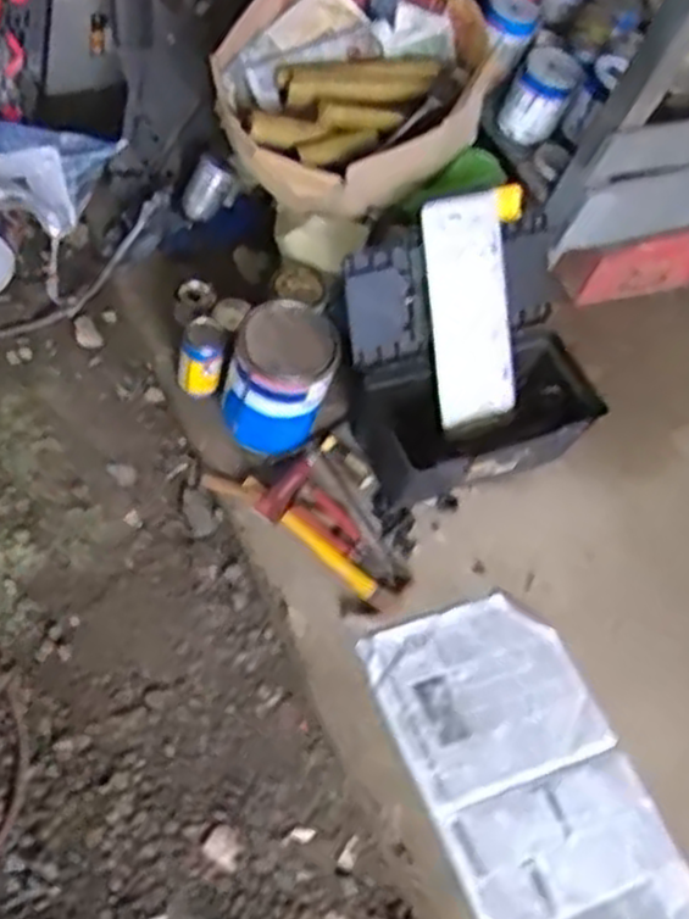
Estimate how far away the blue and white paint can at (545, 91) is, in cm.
172.3
